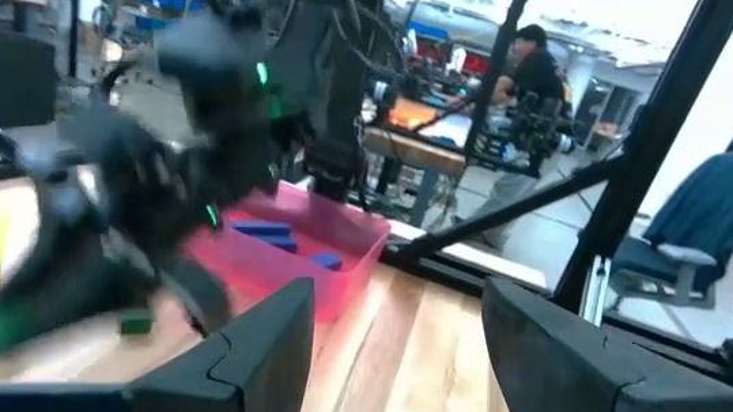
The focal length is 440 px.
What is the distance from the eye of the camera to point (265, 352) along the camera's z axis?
6.7cm

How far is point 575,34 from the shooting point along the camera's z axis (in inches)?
137.40

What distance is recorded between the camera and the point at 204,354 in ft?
0.217

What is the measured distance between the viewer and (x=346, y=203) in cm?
63.7

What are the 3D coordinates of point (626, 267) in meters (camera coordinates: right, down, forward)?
(1.285, 0.304, 2.164)

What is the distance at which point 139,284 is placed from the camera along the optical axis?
0.245 meters

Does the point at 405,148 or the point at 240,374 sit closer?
the point at 240,374

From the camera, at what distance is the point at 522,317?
84 mm

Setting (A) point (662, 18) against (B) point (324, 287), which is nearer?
(B) point (324, 287)

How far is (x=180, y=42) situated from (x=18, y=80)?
12.125 ft

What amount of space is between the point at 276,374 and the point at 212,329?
0.182m

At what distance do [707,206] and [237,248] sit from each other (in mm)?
2513

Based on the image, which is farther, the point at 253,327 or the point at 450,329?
the point at 450,329

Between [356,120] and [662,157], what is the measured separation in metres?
0.363

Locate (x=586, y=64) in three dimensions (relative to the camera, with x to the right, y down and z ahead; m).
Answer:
(1.762, -1.130, 3.560)

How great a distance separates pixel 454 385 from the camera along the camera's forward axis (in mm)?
423

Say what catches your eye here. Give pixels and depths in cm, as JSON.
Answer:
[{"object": "table", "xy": [381, 370], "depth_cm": 41.5}]

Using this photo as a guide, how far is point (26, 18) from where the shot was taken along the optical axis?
3.486 meters
